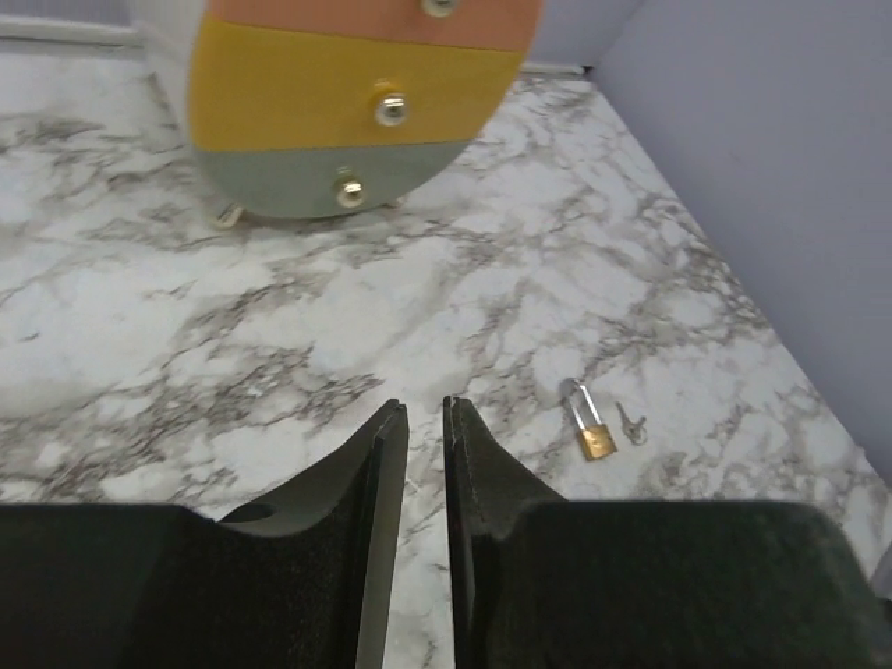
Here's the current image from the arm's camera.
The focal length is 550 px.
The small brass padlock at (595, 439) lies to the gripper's right.
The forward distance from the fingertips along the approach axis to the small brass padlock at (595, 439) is 0.148 m.
